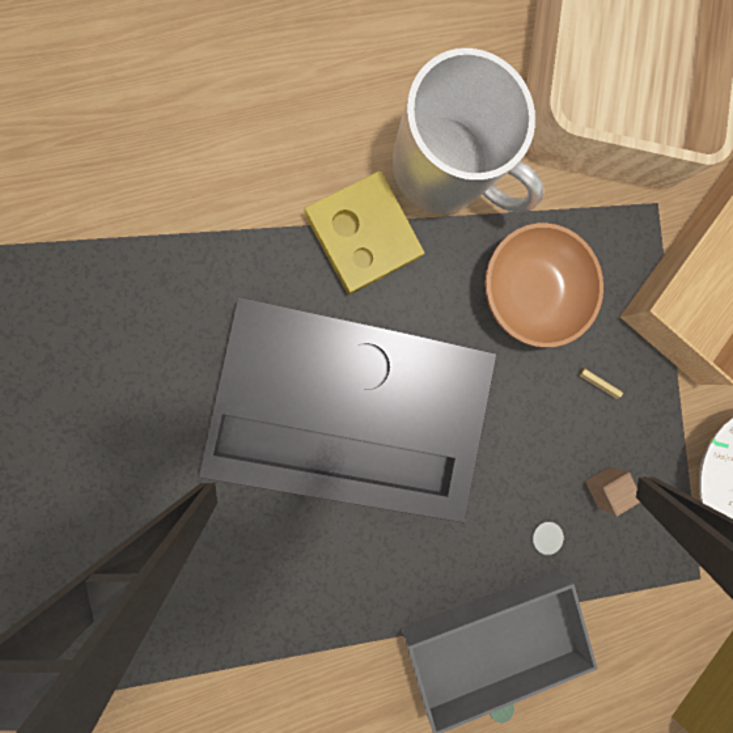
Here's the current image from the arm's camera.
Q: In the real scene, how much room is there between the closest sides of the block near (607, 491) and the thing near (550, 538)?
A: About 34 millimeters
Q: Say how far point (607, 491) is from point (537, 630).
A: About 118 millimeters
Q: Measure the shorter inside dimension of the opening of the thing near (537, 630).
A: About 59 millimeters
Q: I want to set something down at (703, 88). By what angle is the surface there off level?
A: About 90 degrees
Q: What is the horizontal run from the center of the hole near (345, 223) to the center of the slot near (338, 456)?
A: About 161 millimeters
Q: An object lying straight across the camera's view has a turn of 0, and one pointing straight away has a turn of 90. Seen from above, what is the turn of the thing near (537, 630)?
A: About 16 degrees
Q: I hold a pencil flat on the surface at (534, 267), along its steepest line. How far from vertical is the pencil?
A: About 90 degrees
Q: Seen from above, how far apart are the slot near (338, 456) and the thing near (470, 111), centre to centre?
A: About 226 millimeters
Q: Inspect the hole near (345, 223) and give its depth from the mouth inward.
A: About 9 millimeters
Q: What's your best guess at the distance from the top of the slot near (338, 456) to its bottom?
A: About 14 millimeters
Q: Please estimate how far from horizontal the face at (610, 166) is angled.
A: About 90 degrees
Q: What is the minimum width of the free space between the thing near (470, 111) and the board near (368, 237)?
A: About 9 millimeters
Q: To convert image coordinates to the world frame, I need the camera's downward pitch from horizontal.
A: About 82 degrees
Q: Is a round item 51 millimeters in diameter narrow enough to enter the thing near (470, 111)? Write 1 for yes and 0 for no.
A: 1
